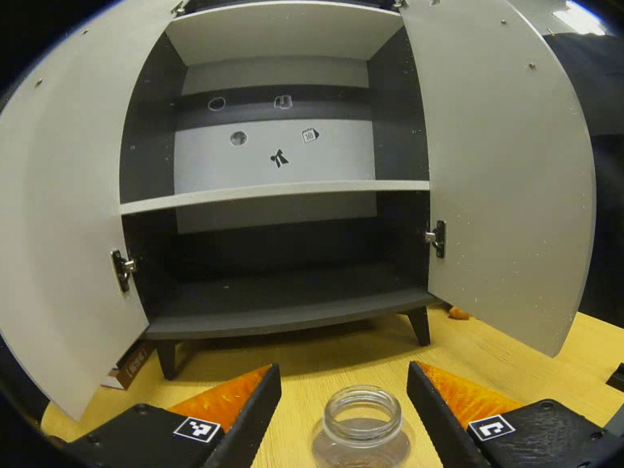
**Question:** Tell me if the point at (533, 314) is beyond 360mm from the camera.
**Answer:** No.

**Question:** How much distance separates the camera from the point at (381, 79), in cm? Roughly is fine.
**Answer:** Approx. 47cm.

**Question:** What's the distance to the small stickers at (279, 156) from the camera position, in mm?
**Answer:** Approx. 555mm.

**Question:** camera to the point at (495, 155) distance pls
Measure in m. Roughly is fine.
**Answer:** Approx. 0.22m.

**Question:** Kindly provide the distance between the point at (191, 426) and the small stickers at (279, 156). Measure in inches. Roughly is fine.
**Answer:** Approx. 22in.

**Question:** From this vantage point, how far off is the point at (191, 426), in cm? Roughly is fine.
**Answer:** Approx. 6cm.

